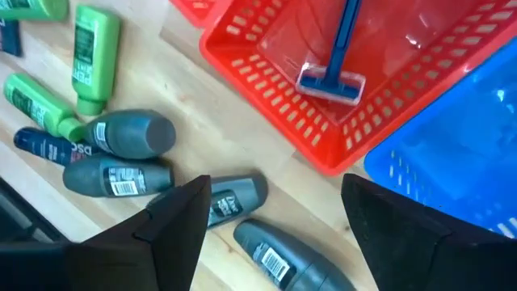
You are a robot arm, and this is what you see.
the blue-handled razor located at column 335, row 56 L/R of the fingertips:
Right.
the blue-handled razor located at column 335, row 56 approach-axis distance ahead of gripper:
81 millimetres.
